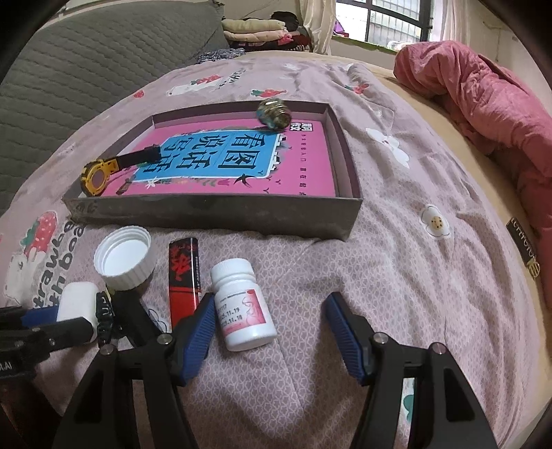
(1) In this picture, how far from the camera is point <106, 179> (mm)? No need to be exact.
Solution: 192
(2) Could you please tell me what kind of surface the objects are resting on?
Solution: A patterned fabric bed cover
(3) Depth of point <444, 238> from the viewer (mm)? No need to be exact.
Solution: 144
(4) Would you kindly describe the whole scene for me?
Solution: Several small items, including white plastic containers and a red and black packet, lie on a patterned fabric cover in front of a shallow box with a pink and blue printed panel. Black gripper parts reach in from the bottom of the view. Behind them are a grey quilted headboard, some folded fabric, a window and a bunched pink cover.
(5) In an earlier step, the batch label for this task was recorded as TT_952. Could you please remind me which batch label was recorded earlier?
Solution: TT_952
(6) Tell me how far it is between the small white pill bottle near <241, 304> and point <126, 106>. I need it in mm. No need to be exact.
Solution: 676
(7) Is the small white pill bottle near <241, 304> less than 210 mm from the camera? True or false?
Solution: true
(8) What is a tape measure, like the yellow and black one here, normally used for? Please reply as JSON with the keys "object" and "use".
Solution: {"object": "tape measure", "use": "measuring lengths"}
